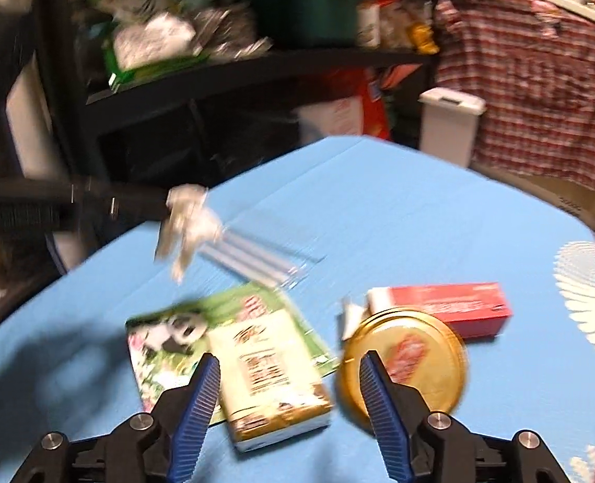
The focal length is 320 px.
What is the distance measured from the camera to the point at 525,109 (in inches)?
32.30

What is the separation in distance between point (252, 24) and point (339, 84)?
0.344m

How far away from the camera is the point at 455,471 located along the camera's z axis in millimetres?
50

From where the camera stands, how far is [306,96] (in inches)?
25.61

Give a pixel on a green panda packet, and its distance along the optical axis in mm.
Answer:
(169, 342), 189 mm

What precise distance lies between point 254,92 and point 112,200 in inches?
21.73

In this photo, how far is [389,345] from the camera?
0.571ft

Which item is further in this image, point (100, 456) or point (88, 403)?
point (88, 403)

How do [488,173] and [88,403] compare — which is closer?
[88,403]

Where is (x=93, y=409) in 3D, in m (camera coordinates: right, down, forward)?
(-0.136, 0.107, 0.159)

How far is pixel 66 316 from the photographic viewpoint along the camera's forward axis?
0.224 metres

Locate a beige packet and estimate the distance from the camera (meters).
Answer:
(268,374), 0.156 meters

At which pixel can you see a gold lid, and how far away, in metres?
(404, 358), 0.168 metres

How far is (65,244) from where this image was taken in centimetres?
27.6

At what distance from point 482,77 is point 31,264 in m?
1.275

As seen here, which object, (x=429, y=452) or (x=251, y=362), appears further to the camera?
(x=251, y=362)

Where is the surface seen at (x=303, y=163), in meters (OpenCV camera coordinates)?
(0.008, -0.110, 0.442)

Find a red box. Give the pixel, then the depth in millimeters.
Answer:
[451, 306], 197 millimeters

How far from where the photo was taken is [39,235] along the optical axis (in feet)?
0.308

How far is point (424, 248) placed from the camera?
28.9cm
